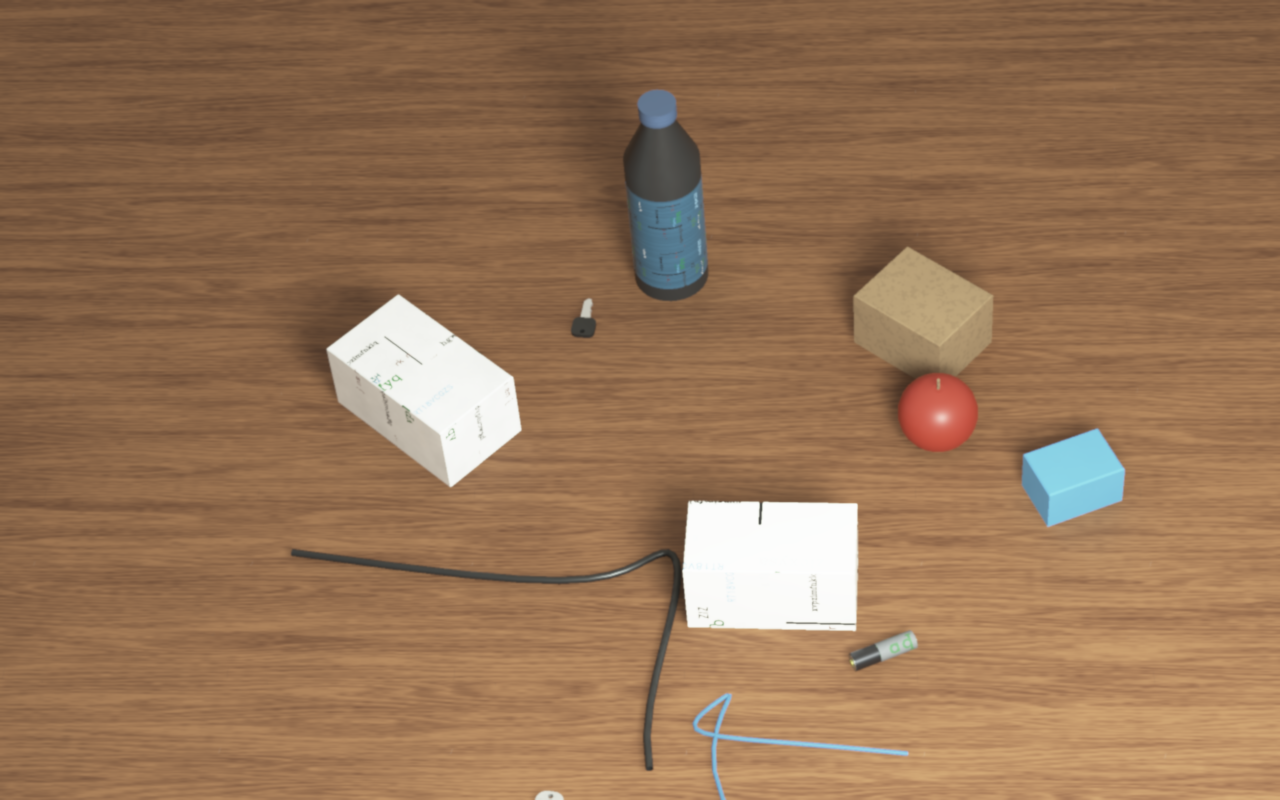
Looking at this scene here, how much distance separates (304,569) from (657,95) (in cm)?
45.8

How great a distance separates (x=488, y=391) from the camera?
2.251 meters

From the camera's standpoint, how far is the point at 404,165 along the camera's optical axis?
251.3cm

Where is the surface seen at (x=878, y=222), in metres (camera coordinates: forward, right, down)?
(2.431, 0.200, -0.149)

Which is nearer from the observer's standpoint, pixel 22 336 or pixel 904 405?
pixel 904 405

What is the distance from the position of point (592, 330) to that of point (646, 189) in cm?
14.0

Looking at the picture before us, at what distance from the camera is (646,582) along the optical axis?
220.4 centimetres

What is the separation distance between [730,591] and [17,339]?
673 millimetres

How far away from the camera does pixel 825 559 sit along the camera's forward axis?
6.948 ft

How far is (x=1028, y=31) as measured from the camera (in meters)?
2.569

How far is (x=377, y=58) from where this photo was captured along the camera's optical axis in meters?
2.604

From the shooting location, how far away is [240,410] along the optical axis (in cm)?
234.4

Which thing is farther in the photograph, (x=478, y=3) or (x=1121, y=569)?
(x=478, y=3)

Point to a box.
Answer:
[424,390]

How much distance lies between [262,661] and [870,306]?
55.0 centimetres

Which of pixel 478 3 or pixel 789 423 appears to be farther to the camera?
pixel 478 3

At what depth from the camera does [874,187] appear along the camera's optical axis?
245.8 centimetres

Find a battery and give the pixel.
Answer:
(883,650)

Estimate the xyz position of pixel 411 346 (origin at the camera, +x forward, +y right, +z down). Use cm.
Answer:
(228.7, -18.0, -4.2)
